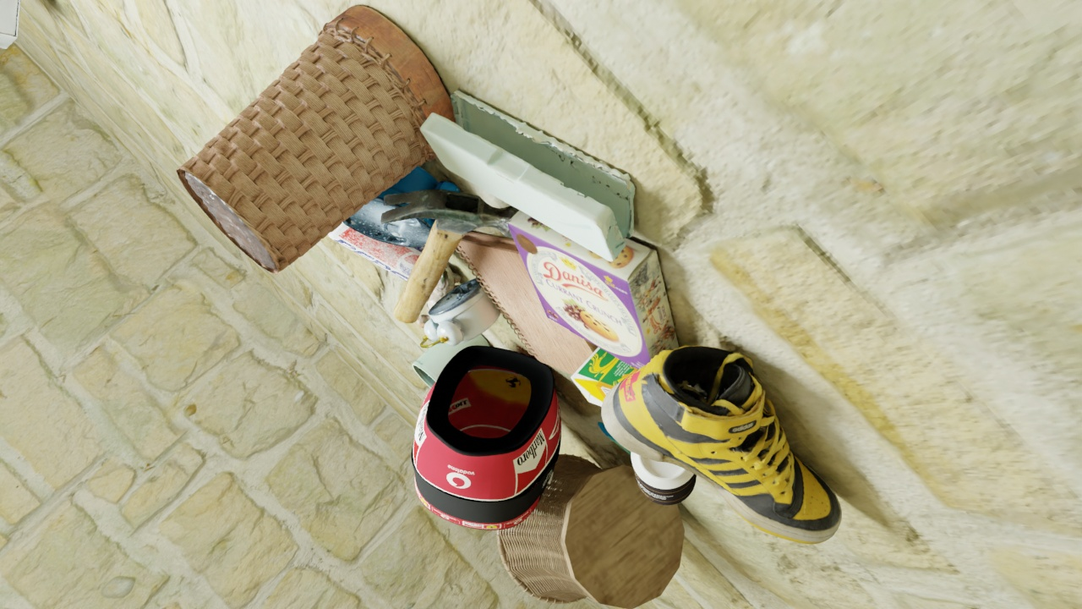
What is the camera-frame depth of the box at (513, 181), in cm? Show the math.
Edge pixels: (421, 124), (633, 229)
Real span across the line of sight ≈ 19.5 cm
Span in pixels = sqrt((633 - 421)^2 + (229 - 124)^2) = 237 px
Focal length ≈ 780 px
Distance from the camera = focal length * real span / span in pixels = 780 * 19.5 / 237 = 64.2 cm
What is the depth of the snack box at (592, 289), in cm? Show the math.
Edge pixels: (510, 234), (675, 327)
Real span across the line of sight ≈ 17.4 cm
Span in pixels = sqrt((675 - 510)^2 + (327 - 234)^2) = 189 px
Distance from the camera = focal length * real span / span in pixels = 780 * 17.4 / 189 = 71.8 cm
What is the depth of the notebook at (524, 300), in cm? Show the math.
Edge pixels: (467, 234), (576, 369)
Real span across the line of sight ≈ 20.2 cm
Span in pixels = sqrt((576 - 467)^2 + (369 - 234)^2) = 174 px
Distance from the camera = focal length * real span / span in pixels = 780 * 20.2 / 174 = 90.6 cm
